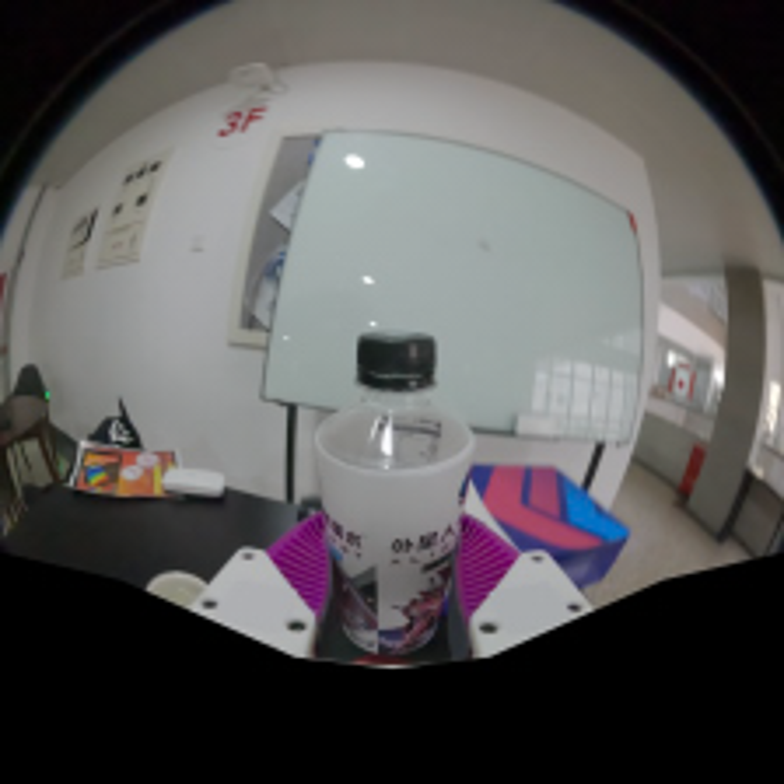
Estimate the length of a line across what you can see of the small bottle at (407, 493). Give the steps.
Physical size ~ 4.7 cm
Opposite edges: (323, 493), (460, 493)
Apparent size = 460 - 323 = 137 px
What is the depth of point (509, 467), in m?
0.604
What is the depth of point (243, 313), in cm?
114.9
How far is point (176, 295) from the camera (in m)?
1.141
